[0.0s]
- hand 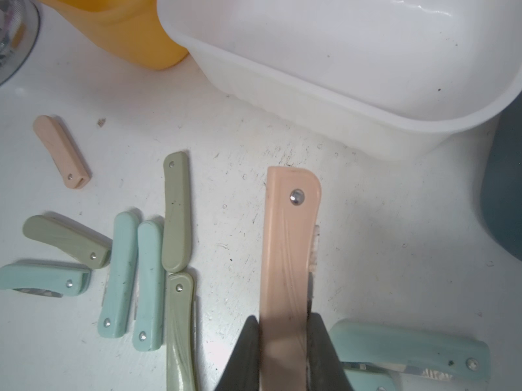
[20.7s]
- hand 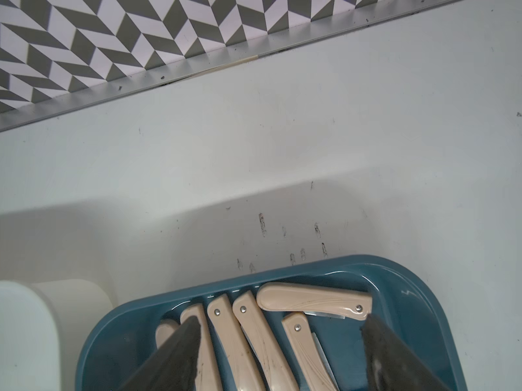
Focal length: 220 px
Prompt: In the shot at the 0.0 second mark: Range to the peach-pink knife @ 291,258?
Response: 80 millimeters.

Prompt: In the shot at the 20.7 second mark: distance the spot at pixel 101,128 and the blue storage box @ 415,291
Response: 334 millimeters.

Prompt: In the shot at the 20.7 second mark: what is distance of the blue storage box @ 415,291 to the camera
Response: 139 millimeters.

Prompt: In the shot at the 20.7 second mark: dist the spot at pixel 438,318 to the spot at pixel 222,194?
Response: 188 millimeters.

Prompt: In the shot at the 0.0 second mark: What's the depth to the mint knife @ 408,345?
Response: 138 millimeters.

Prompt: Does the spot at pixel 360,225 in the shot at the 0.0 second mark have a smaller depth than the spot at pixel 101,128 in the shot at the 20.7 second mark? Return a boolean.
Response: True

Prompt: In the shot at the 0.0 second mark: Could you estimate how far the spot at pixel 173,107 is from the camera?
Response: 225 millimeters.

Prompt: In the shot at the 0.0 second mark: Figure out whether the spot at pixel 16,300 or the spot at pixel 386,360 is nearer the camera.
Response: The spot at pixel 386,360.

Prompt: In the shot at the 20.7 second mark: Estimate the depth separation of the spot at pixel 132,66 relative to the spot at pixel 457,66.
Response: 46 millimeters.

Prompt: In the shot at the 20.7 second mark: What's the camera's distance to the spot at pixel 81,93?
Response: 276 millimeters.

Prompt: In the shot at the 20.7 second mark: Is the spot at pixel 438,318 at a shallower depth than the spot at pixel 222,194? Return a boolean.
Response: True

